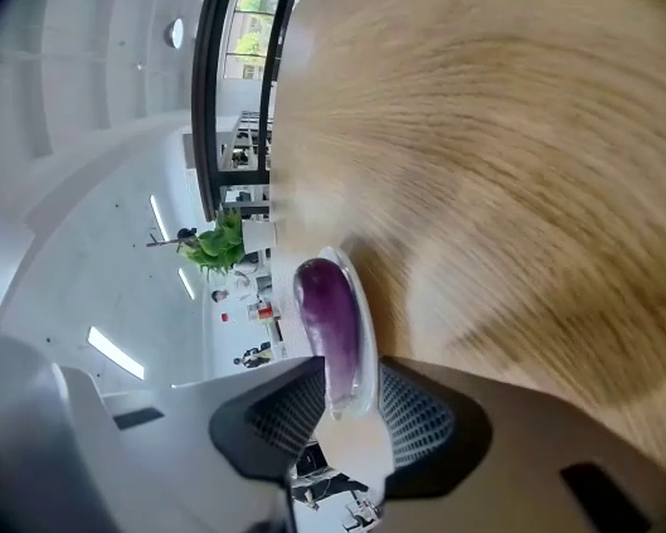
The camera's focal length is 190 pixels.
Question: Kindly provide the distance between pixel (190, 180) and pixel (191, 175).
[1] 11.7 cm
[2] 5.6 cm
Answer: [1]

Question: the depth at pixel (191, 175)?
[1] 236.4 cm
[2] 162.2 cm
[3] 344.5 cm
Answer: [3]

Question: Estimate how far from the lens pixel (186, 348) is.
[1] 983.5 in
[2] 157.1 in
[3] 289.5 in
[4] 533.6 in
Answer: [2]

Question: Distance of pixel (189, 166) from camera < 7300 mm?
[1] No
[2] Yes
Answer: [2]

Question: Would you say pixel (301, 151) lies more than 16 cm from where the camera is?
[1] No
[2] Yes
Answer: [2]

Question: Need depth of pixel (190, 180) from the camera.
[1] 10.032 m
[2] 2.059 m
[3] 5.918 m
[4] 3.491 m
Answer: [4]

